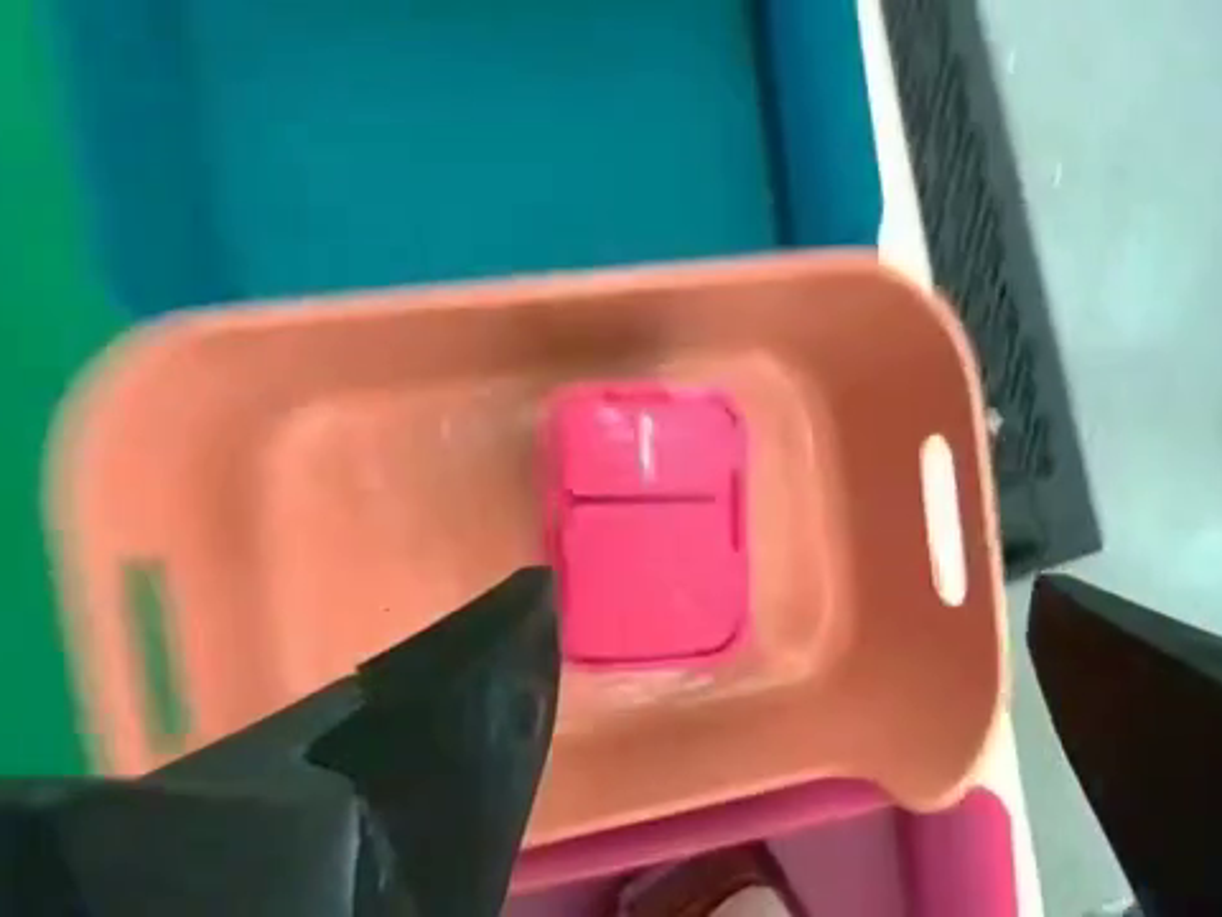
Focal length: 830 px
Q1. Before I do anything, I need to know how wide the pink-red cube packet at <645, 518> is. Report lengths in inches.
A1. It's about 1.7 in across.

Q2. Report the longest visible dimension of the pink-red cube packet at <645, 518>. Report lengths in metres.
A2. Around 0.064 m long.

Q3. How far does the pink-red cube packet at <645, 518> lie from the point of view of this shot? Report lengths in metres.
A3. The camera is 0.185 m from the pink-red cube packet at <645, 518>.

